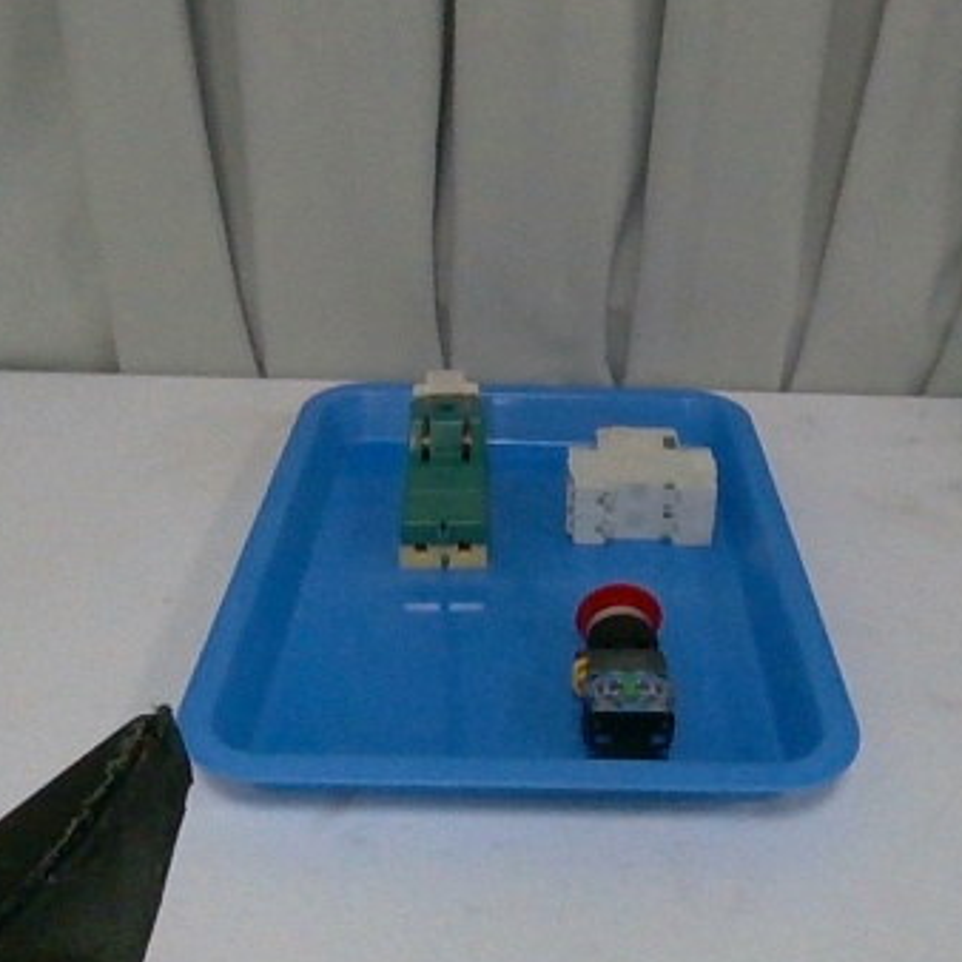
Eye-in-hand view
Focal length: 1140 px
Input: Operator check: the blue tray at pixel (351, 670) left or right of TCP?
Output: left
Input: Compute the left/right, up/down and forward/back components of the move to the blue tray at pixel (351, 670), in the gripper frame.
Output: Left: 86 mm, down: 255 mm, forward: 321 mm.
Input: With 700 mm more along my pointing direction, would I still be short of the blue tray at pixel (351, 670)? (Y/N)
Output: N.
